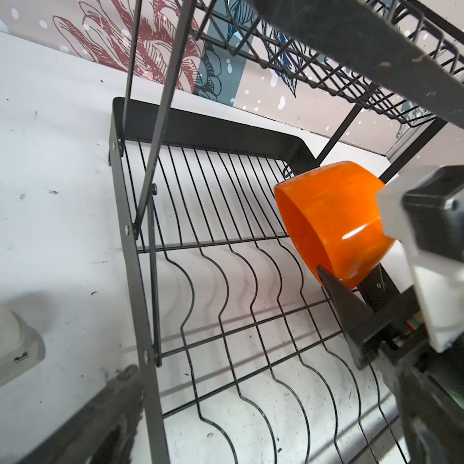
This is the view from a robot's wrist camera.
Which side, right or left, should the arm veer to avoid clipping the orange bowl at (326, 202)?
Left.
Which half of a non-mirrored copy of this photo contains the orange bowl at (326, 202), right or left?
Right.
